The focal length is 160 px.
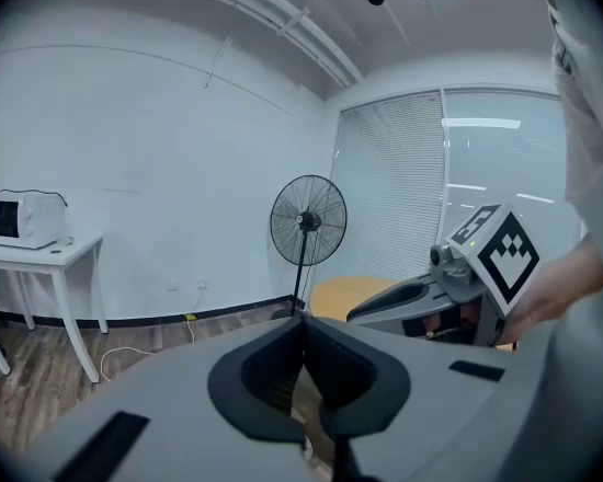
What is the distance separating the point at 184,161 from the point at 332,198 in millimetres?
1229

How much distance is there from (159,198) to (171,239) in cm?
31.7

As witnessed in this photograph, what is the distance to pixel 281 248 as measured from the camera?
4.806ft

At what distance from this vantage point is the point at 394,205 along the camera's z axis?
1255 millimetres

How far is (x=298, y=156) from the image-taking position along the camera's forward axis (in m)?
1.684

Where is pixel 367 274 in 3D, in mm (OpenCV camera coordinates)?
(599, 304, 1424)

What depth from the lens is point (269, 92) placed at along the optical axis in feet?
4.187

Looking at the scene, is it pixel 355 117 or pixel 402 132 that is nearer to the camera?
pixel 402 132

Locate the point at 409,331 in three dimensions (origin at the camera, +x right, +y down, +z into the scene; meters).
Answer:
(0.089, 0.075, 0.113)

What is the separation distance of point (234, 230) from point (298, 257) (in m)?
0.634

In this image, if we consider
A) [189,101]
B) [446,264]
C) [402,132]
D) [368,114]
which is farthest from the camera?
[368,114]

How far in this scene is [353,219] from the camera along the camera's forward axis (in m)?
1.534

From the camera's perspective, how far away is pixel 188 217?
3.730 feet

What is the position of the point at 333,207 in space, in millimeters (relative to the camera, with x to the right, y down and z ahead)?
(285, -296, 1428)

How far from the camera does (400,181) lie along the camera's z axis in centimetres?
120.4

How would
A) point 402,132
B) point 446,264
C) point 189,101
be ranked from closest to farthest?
point 446,264 < point 189,101 < point 402,132

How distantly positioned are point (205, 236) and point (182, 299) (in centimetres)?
59.3

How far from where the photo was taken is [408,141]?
1121 millimetres

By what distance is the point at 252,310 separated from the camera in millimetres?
1696

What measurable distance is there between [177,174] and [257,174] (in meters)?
0.676

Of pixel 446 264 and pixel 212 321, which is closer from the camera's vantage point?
pixel 446 264

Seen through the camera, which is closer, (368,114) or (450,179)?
(450,179)

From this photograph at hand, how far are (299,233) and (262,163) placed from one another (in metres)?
0.747
